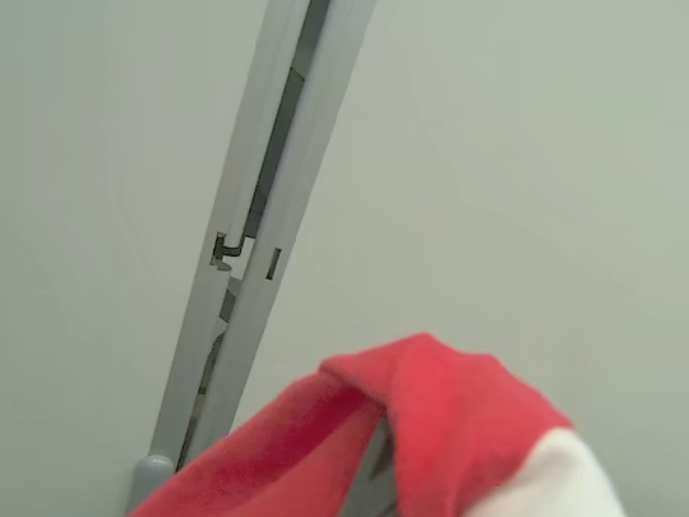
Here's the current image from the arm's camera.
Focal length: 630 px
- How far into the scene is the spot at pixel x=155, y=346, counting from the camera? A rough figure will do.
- around 65 centimeters
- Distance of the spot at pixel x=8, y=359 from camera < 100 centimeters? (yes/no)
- yes
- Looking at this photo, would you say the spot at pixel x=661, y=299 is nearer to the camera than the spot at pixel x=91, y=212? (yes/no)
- no
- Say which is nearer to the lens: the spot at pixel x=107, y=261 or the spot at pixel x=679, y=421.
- the spot at pixel x=107, y=261
